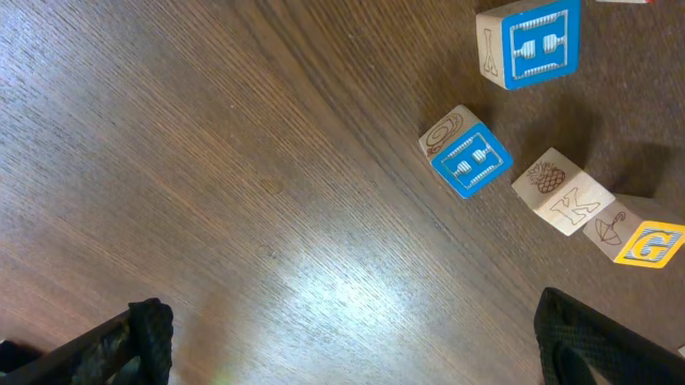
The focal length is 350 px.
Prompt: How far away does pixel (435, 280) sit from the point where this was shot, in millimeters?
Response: 245

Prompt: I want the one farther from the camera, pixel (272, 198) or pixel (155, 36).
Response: pixel (272, 198)

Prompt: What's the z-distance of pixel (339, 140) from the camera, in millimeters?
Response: 193

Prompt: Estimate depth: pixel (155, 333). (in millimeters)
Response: 81

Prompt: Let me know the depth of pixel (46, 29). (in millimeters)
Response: 165

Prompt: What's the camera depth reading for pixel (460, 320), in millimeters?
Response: 266

